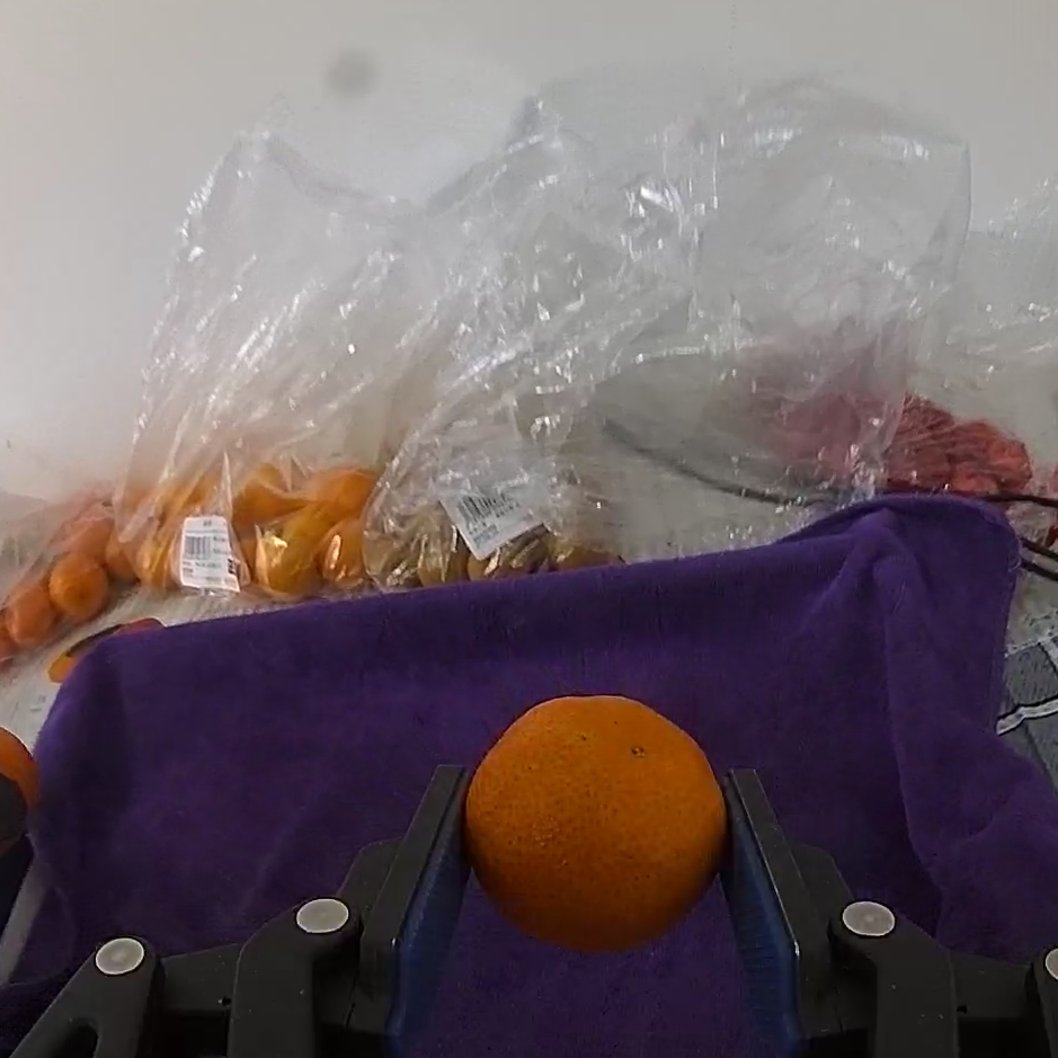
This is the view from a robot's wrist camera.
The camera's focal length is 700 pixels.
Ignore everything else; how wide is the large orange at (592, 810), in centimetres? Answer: 3.9cm.
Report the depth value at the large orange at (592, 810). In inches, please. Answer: 3.7in.
